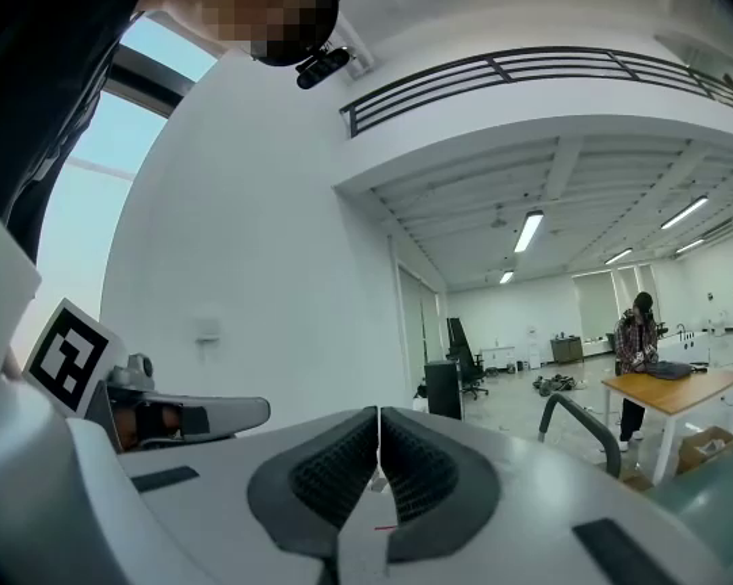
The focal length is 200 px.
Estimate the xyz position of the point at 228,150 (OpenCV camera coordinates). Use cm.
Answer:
(-67.8, -69.5, 79.4)

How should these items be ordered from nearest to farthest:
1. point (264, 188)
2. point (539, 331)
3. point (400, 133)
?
1. point (264, 188)
2. point (400, 133)
3. point (539, 331)

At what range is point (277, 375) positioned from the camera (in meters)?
0.856

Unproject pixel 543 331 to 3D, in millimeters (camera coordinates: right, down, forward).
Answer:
(4746, 977, 4283)

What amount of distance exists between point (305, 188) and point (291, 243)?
443 millimetres

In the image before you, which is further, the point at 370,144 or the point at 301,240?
the point at 370,144

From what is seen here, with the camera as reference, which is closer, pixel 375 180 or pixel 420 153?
pixel 420 153

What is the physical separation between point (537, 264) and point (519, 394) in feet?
10.730

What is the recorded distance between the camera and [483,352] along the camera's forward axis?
16.104 ft

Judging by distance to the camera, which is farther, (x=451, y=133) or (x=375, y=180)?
(x=375, y=180)

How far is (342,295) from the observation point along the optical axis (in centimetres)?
142.8

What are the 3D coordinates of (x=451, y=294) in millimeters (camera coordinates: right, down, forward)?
(2426, 41, 5503)

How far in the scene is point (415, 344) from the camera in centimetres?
338.5

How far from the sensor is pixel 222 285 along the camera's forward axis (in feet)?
2.399

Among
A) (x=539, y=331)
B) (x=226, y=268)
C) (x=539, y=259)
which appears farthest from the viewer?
(x=539, y=331)

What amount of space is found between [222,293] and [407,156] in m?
1.385

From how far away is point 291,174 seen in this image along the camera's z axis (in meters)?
1.172

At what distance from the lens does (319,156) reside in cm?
145.3

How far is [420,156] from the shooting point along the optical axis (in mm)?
1271

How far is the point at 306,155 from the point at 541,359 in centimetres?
649.1

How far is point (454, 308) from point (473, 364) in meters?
1.679

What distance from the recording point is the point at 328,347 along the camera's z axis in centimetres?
119.9

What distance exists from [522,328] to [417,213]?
4.564 metres
